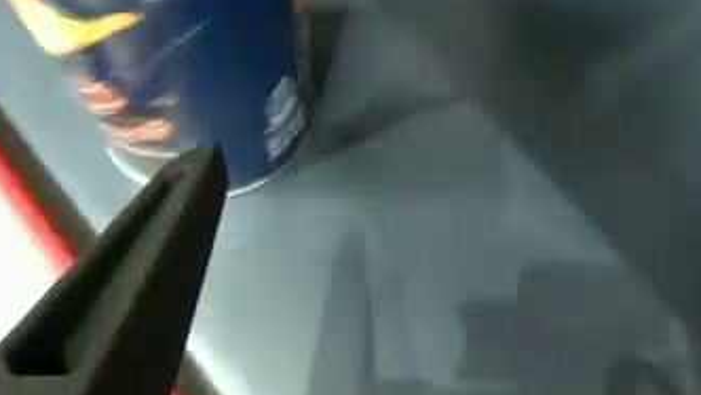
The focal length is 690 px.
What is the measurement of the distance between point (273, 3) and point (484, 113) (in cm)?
11.2

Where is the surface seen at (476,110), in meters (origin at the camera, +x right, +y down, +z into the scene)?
(0.045, -0.031, 0.244)

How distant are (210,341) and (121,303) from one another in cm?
13.4

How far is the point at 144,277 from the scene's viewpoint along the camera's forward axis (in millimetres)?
93

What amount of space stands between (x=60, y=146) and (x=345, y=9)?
0.108 meters

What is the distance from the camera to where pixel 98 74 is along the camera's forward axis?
156 mm

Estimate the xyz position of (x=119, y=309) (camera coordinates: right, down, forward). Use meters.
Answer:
(-0.027, 0.014, 0.088)

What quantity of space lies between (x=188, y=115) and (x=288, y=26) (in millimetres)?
32

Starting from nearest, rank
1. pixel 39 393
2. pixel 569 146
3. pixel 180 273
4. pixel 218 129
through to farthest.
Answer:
pixel 39 393, pixel 180 273, pixel 218 129, pixel 569 146

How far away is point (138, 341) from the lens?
90 millimetres

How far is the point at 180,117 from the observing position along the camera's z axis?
175mm

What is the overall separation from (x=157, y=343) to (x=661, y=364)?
6.88 inches

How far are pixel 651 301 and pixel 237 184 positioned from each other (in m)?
0.141

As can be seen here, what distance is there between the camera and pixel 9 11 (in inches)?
10.15

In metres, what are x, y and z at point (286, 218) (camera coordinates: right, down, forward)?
(-0.020, 0.007, 0.230)

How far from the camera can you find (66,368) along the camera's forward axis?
84 millimetres

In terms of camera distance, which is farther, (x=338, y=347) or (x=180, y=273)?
(x=338, y=347)

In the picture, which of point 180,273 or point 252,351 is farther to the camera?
point 252,351

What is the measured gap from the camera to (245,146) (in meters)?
0.202

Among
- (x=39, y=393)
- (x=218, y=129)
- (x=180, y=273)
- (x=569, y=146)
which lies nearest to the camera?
(x=39, y=393)

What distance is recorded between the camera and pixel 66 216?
0.766 ft

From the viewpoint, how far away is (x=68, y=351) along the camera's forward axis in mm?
85

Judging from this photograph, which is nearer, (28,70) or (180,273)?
(180,273)
